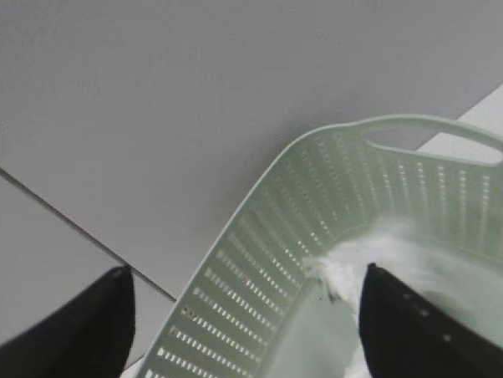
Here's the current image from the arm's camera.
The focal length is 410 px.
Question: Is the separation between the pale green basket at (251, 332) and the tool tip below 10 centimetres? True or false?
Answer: false

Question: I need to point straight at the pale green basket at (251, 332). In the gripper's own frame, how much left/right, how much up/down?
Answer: right 0.6 centimetres / down 10.8 centimetres

